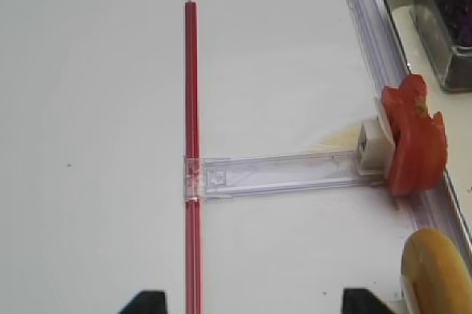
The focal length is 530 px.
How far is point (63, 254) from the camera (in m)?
0.38
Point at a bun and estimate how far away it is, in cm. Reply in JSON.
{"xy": [433, 267], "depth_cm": 26.6}
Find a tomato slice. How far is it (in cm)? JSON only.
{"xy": [418, 162], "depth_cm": 35.1}
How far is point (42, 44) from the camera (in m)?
0.51
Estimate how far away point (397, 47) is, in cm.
46.5
